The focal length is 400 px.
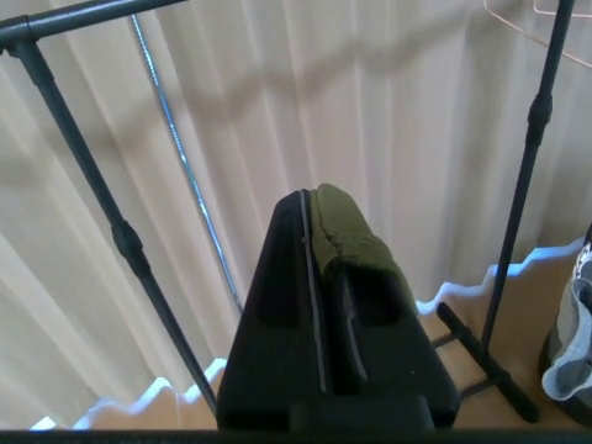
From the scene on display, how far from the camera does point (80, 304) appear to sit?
98.9 centimetres

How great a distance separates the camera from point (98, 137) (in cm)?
76.5

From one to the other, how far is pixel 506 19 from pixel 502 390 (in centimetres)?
95.2

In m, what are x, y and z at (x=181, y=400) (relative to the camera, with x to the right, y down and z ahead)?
(-0.373, 0.579, 1.290)

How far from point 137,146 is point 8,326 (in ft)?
2.113

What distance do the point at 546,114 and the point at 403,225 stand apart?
0.517 m

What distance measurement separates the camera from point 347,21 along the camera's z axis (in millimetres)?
739

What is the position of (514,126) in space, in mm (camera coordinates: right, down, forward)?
(551, -243, 1033)

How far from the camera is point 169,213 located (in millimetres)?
911

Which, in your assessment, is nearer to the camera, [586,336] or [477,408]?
[586,336]

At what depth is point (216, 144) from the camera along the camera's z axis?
83.4 cm

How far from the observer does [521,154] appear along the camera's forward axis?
43.31 inches

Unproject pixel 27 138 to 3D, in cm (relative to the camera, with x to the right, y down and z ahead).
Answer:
(-47.8, -14.8, 69.3)

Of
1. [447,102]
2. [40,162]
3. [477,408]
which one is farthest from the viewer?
[477,408]

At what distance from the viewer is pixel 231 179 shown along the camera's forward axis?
90.1 cm

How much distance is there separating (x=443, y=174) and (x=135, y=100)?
748 mm

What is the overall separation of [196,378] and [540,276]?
1.233m

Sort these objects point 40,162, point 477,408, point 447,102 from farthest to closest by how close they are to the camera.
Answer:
point 477,408, point 447,102, point 40,162

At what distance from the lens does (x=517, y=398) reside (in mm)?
1112

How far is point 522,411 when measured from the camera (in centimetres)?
109.2

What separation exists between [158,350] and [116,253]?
391 mm

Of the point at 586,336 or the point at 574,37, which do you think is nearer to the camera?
the point at 586,336
